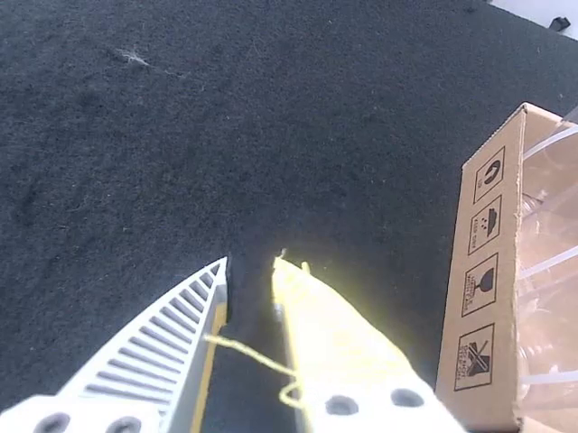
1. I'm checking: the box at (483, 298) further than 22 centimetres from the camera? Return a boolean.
False
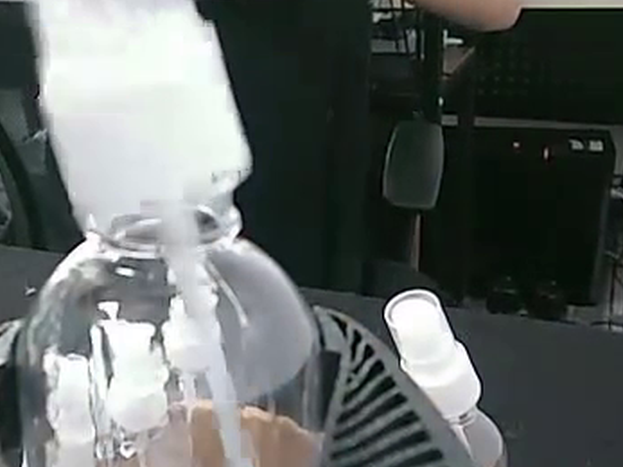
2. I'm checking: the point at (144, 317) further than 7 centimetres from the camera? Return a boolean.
True
